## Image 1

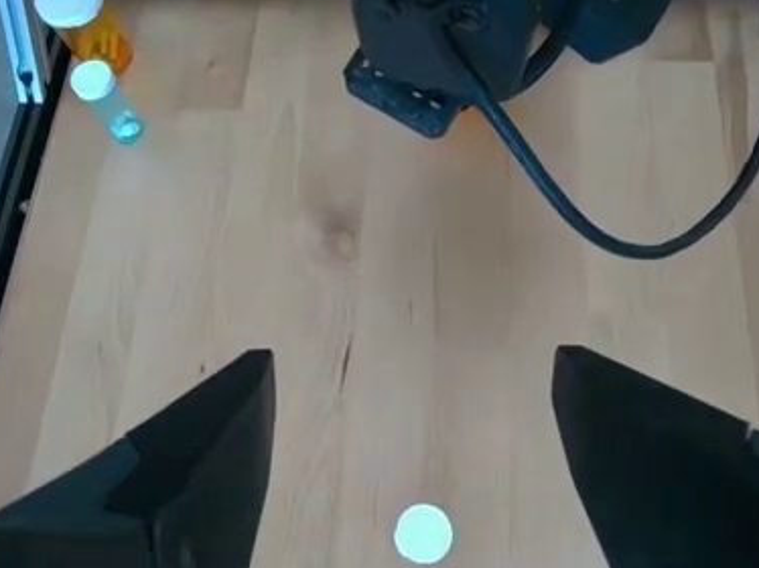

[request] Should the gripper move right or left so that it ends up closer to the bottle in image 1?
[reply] Left
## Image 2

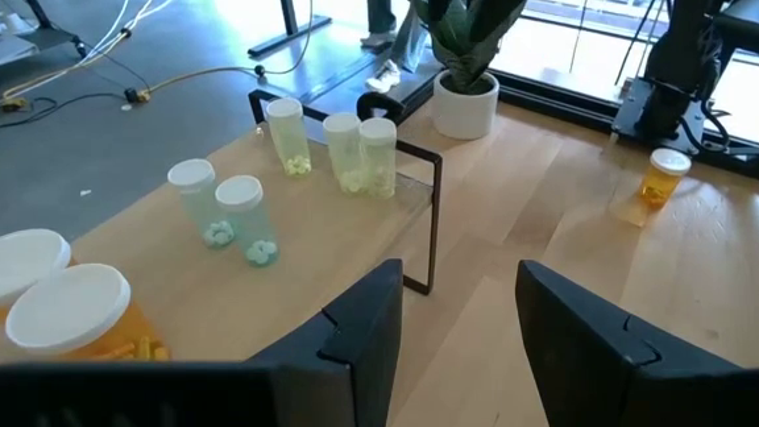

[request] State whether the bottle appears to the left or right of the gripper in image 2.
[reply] Left
